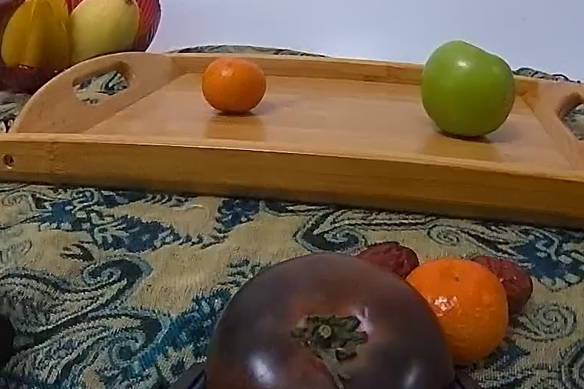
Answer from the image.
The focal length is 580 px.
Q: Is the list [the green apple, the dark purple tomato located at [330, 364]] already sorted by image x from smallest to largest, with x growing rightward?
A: no
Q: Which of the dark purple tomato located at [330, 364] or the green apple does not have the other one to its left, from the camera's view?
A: the dark purple tomato
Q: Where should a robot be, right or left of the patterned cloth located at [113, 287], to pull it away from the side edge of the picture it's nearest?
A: right
